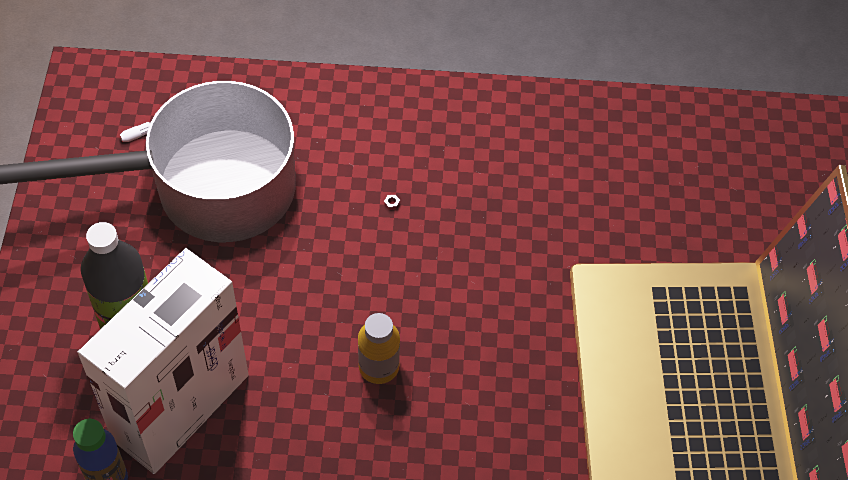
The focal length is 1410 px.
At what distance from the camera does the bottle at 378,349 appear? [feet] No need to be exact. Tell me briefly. It's 5 feet away.
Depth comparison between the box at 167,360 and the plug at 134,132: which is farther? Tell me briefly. I'd go with the plug.
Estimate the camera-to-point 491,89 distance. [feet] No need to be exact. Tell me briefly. Depth: 6 feet.
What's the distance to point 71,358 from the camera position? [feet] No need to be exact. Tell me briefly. It's roughly 5 feet from the lens.
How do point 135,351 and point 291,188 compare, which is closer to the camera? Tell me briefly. That's point 135,351.
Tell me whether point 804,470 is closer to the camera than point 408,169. yes
